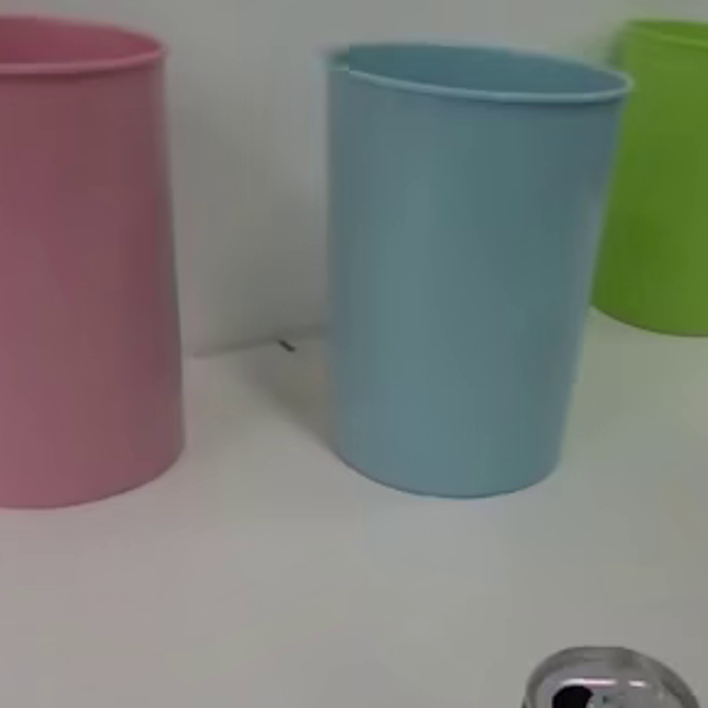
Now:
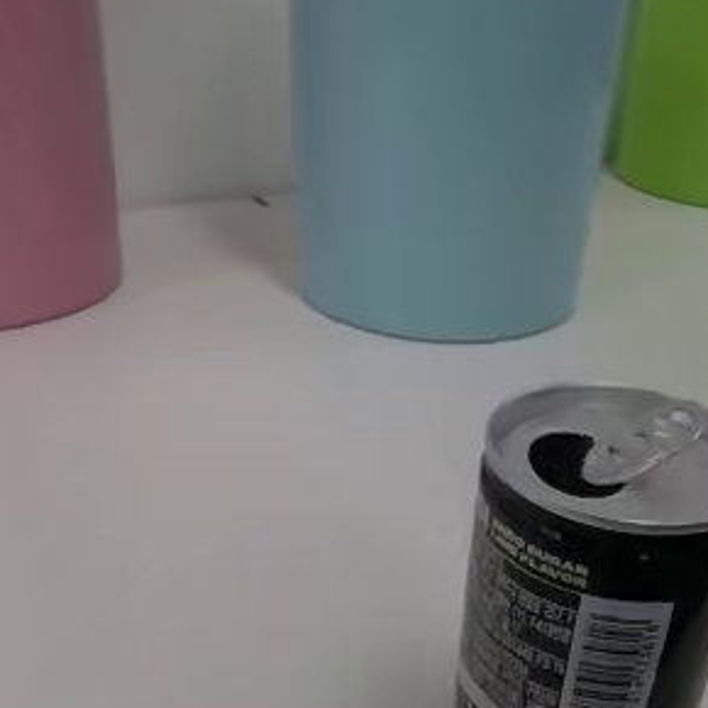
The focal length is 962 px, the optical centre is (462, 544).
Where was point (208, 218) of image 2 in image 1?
[246, 367]
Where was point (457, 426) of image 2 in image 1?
[474, 580]
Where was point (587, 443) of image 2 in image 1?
[588, 693]
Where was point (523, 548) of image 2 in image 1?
out of view
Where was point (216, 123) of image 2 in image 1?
[250, 283]
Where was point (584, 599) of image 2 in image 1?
out of view
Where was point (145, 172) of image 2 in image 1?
[191, 327]
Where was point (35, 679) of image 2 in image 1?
out of view
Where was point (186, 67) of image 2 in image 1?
[227, 242]
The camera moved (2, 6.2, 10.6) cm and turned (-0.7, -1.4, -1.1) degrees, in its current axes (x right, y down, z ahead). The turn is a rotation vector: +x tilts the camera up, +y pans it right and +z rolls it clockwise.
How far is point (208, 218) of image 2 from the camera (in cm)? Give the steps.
Same point in image 1: (246, 367)
Lens distortion: small
Without the rotation = (246, 367) rotated by (0.7, 1.4, 1.1) degrees = (274, 352)
Shift in y = 352 - 218 = 134 px
Pixels from centre = 352 - 544 = -192 px
Depth = (focal length * move down - pixels from centre * move ahead) / shift = (962 * 6.2 - (-192) * 10.6) / 134 = (5964.4 - (-2035.2)) / 134 = 7999.6 / 134 = 59.7 cm
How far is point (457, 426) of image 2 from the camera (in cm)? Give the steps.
Same point in image 1: (474, 580)
Lens distortion: small
Without the rotation = (474, 580) rotated by (0.7, 1.4, 1.1) degrees = (497, 569)
Shift in y = 569 - 426 = 143 px
Pixels from centre = 569 - 544 = 25 px
Depth = (focal length * move down - pixels from centre * move ahead) / shift = (962 * 6.2 - 25 * 10.6) / 143 = (5964.4 - 265) / 143 = 5699.4 / 143 = 39.9 cm
